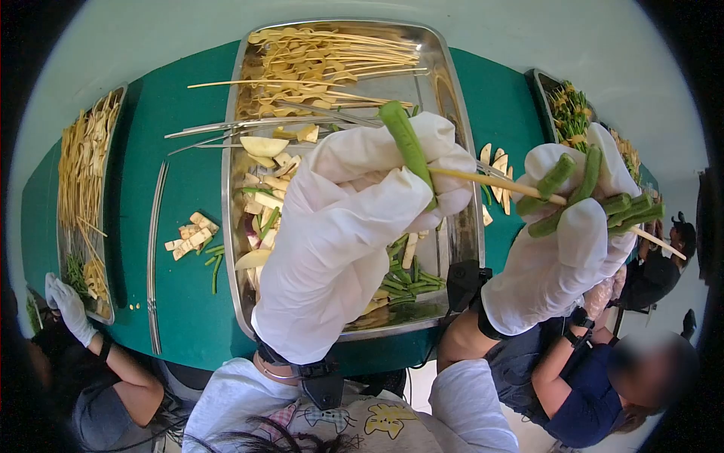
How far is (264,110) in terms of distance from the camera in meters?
0.286

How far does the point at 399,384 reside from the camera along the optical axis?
1.471ft

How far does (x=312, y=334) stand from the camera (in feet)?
0.413

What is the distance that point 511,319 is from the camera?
14.2 cm

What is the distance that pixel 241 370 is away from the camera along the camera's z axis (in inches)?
8.60

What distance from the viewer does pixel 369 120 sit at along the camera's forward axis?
0.950ft

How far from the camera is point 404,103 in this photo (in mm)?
326
